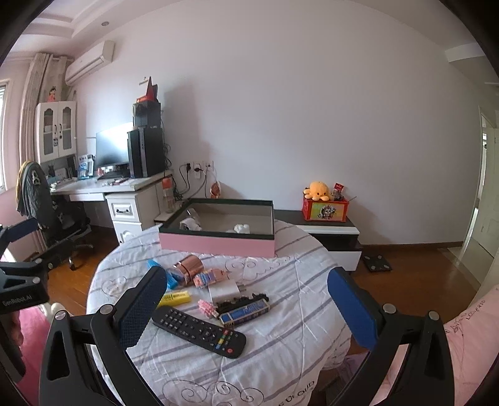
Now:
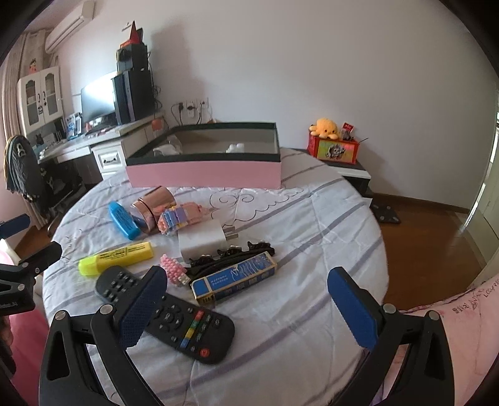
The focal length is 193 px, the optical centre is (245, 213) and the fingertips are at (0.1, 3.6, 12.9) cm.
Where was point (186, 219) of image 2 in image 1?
[215, 279]
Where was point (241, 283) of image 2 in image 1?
[249, 316]
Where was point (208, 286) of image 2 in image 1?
[230, 317]
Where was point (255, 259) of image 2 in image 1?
[257, 303]
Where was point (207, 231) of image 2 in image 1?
[227, 286]
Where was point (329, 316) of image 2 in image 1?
[301, 334]
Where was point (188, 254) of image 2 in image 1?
[216, 300]
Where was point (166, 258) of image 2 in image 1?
[203, 301]
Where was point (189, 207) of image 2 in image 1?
[216, 272]
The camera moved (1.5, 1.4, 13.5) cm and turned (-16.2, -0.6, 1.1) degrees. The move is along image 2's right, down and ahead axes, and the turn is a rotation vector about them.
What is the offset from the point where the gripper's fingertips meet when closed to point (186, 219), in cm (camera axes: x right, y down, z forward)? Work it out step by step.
In image 1: (215, 279)
Lens distortion: small
With the camera's turn undone = (215, 279) rotated by (16.2, 0.6, -1.1) degrees = (219, 222)
Shift in x = 219 − 186 = 33 px
Pixels from centre = 219 − 245 = -26 px
Depth = (focal length × move right − pixels from centre × move ahead) ÷ shift = (193 × 1.5 − (-26) × 13.5) ÷ 33 = (289.5 − (-351)) ÷ 33 = 640.5 ÷ 33 = 19.4 cm
Right of the camera ≈ -6.1 cm
Down from the camera ≈ 0.5 cm
Offset = (right, down, depth) − fingertips = (-6.1, 0.5, 19.4) − (0.1, 3.6, 12.9) = (-6.2, -3.1, 6.5) cm
Between the fingers? no
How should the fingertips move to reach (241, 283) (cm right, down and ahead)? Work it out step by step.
In image 1: (249, 316)
Lens distortion: too large to triangulate
Estimated depth ≈ 16.1 cm
Right of the camera ≈ -0.4 cm
Down from the camera ≈ 6.1 cm
Offset = (right, down, depth) − fingertips = (-0.4, 6.1, 16.1) − (0.1, 3.6, 12.9) = (-0.5, 2.5, 3.2) cm
Between the fingers? no
